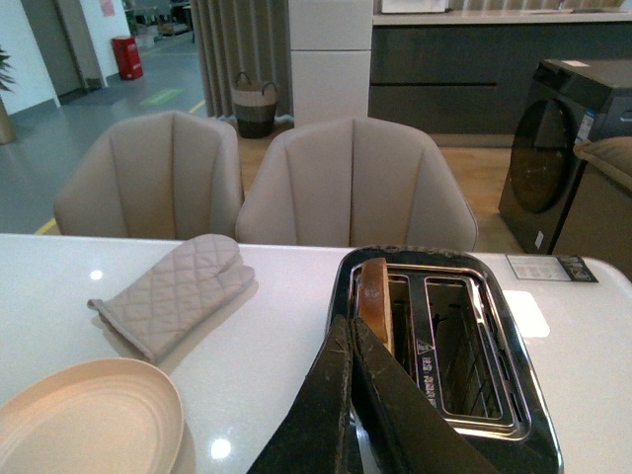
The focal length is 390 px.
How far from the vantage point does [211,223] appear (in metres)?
0.918

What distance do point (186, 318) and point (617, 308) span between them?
66.2 cm

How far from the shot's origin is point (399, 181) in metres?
0.873

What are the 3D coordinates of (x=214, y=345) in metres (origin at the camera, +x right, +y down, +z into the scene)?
(-0.142, 0.146, 0.552)

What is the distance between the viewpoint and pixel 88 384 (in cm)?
47.7

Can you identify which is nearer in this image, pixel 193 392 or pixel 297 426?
pixel 297 426

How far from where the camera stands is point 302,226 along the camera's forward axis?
2.932 feet

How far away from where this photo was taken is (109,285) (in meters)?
0.662

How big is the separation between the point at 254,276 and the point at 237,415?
26.4cm

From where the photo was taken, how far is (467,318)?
14.07 inches

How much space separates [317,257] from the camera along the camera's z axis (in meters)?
0.736

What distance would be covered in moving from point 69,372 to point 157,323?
11.5 cm

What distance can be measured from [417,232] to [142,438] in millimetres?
658

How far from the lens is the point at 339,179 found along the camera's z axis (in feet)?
2.881

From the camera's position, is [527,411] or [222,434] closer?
[527,411]

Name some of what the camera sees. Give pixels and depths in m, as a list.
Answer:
- bread [373, 302]: 0.299 m

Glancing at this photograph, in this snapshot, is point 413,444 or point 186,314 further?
point 186,314

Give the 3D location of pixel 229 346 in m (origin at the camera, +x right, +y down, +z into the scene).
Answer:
(-0.121, 0.147, 0.551)
